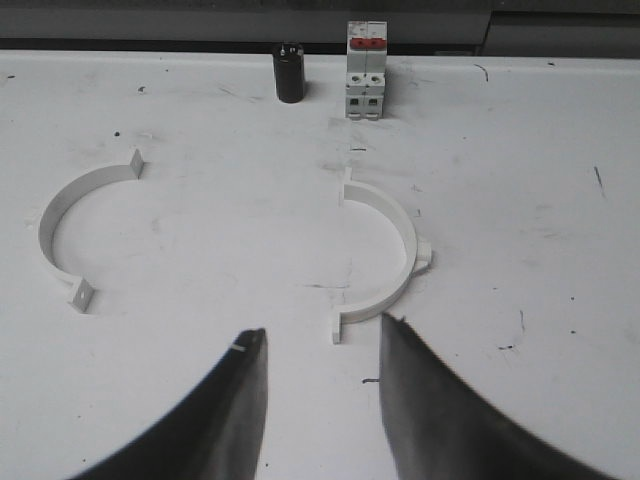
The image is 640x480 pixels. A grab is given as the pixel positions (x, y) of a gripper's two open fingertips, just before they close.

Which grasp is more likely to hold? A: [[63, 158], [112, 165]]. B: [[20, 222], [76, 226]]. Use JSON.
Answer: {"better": "B", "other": "misses"}

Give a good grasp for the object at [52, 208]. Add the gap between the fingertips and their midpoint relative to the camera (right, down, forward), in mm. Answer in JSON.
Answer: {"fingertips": [[29, 222], [66, 224]], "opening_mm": 32, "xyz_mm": [-226, -4, 419]}

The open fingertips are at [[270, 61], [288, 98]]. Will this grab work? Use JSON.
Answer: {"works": true}

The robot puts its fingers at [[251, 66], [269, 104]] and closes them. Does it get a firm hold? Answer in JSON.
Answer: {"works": false, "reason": "misses"}

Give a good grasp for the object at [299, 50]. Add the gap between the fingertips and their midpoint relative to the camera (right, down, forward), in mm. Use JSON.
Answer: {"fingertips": [[264, 79], [315, 74]], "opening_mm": 51, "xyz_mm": [-26, -148, 483]}

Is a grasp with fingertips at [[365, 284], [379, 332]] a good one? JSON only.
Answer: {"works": true}

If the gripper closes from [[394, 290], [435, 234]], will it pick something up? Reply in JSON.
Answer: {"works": false, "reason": "finger_hits_object"}

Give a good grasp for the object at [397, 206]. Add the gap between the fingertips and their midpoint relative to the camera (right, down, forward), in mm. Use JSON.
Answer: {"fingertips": [[388, 261], [442, 265]], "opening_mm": 42, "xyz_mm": [77, 28, 387]}

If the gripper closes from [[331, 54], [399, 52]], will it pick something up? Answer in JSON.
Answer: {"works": true}

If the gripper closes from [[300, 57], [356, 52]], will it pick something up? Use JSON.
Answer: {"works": false, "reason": "finger_hits_object"}

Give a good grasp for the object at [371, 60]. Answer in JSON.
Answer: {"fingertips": [[335, 68], [395, 68]]}

